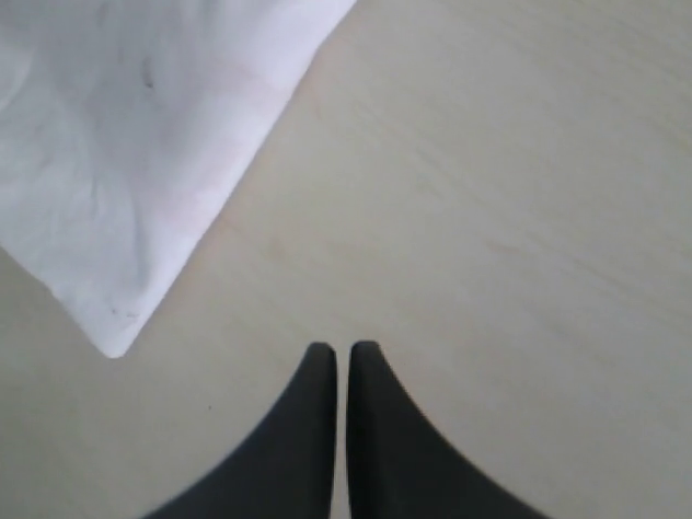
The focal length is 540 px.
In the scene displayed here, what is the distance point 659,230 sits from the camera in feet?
0.526

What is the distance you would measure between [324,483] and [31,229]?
0.247 m

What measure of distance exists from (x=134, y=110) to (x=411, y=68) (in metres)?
0.125

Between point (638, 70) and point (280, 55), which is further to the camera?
point (280, 55)

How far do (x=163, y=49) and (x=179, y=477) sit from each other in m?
0.182

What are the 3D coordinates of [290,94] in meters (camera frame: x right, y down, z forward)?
(-0.022, -0.064, 0.209)

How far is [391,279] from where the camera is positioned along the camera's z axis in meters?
0.194

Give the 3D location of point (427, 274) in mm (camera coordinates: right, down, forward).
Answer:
(29, 5, 189)

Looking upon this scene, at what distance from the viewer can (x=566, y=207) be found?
170mm

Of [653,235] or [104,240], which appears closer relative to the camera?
[653,235]

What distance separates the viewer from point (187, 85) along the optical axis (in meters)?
0.224

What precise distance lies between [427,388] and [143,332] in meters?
0.129

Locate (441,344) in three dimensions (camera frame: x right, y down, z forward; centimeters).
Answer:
(3.3, 2.9, 18.8)

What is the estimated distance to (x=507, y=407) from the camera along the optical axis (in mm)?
180

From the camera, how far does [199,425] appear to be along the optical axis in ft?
0.756

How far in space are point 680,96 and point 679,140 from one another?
13mm

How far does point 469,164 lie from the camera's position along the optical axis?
182mm

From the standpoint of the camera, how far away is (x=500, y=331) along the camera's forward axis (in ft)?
0.589

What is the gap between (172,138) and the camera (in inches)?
9.01

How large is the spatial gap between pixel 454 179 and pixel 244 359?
110 mm
